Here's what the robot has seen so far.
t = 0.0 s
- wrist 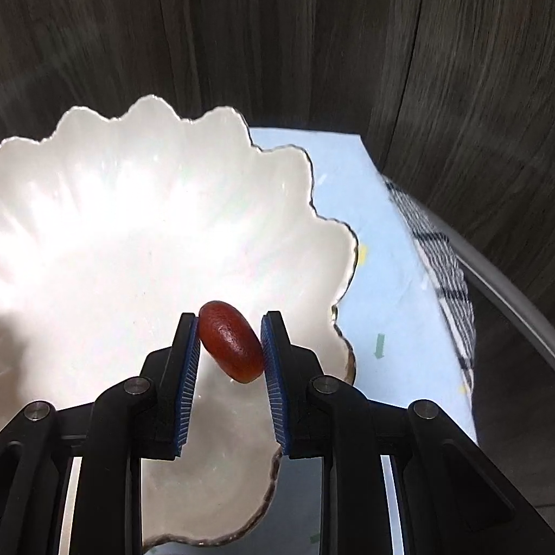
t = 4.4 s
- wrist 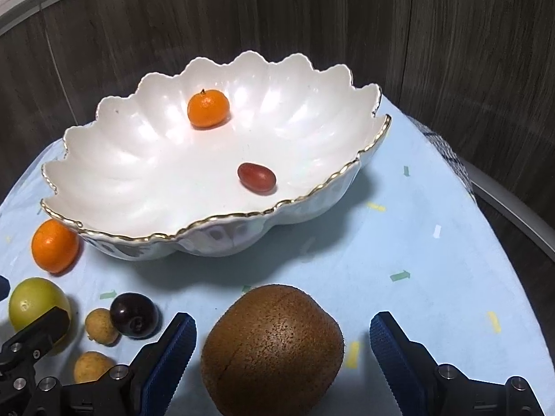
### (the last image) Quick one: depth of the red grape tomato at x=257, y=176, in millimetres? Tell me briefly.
The red grape tomato at x=257, y=176 sits about 193 millimeters away.

